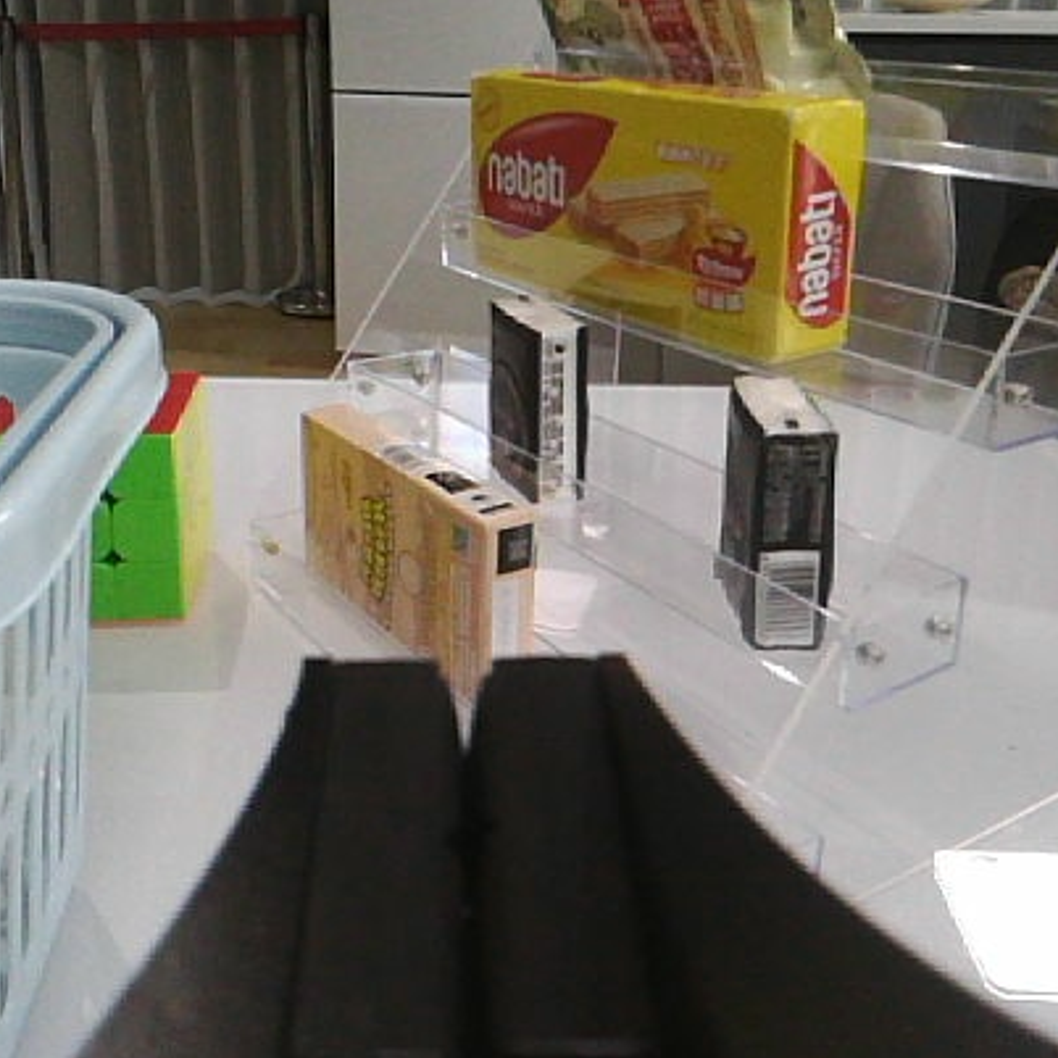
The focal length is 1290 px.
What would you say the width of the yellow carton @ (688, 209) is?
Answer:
9.4 cm
